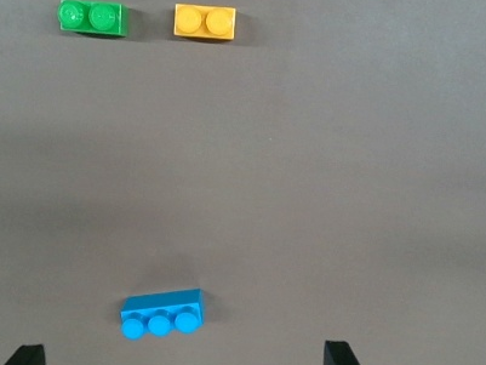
After a left-right flip of the image, is the block @ (166, 313) to the left or right of the green brick @ (80, 16)?
Answer:
left
Seen through the back of a slide of this image, which side holds the green brick @ (80, 16), right or left?
Answer:
right
If only the left half of the picture were kept, would the block @ (166, 313) be cropped out?
Answer:
no
